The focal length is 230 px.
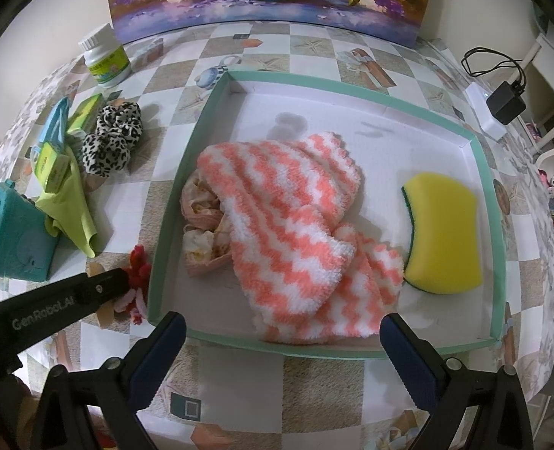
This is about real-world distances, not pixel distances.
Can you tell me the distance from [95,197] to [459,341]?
15.04 inches

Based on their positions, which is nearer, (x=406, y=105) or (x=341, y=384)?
(x=341, y=384)

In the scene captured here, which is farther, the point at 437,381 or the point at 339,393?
the point at 339,393

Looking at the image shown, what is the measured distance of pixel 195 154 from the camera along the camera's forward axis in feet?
0.577

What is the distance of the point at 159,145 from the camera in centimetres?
20.3

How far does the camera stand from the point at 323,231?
0.124 meters

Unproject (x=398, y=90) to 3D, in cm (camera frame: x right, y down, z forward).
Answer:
(15.7, -18.0, 24.0)

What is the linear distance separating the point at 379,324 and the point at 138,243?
0.196m

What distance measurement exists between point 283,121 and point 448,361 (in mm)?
219

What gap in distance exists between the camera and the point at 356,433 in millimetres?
119

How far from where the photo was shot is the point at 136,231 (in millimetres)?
174

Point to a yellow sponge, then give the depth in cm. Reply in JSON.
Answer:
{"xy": [444, 239], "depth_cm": 14.3}

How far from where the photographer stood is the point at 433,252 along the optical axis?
0.462 feet

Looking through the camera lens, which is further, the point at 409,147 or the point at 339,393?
the point at 409,147

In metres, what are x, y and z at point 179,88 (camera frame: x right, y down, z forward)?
(-0.118, -0.168, 0.231)

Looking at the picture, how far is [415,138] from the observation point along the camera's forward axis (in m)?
0.211

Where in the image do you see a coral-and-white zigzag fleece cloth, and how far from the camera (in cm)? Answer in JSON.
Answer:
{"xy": [287, 228], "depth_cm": 14.2}

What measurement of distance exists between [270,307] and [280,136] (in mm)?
151

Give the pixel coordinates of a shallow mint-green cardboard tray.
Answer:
(491, 213)

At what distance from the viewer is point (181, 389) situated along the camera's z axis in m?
0.130
